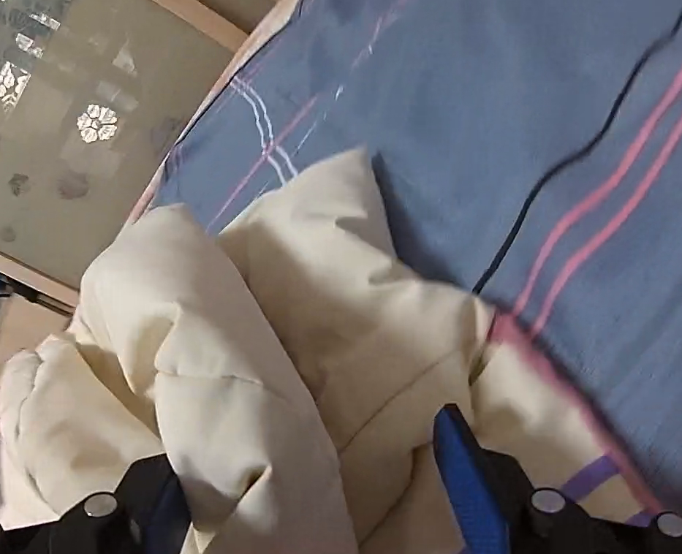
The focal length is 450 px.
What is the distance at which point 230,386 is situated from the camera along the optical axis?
4.21 inches

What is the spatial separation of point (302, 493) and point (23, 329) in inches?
55.23

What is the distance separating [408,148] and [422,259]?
0.09 metres

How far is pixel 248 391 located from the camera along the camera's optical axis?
107 millimetres

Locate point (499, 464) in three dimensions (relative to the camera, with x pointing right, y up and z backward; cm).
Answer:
(3.5, -4.1, -8.8)

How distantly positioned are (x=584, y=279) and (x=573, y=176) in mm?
50

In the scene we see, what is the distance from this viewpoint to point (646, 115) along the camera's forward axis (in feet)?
0.49

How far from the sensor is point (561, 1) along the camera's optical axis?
0.22m

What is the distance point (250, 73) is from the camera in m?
0.69

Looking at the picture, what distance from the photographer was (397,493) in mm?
134

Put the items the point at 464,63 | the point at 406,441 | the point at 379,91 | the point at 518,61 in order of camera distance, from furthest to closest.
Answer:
the point at 379,91, the point at 464,63, the point at 518,61, the point at 406,441

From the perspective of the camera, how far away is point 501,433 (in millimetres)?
128

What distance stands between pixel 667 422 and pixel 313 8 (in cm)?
68.8

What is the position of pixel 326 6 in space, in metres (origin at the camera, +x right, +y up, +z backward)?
(-0.017, 0.370, -0.537)

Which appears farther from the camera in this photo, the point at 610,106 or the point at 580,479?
the point at 610,106

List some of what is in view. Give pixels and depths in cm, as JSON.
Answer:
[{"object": "jacket", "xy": [245, 409], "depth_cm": 10.3}, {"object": "blue sheet", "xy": [662, 175], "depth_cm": 13.5}]

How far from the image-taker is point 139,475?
0.09 meters

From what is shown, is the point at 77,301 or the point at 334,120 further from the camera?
the point at 77,301
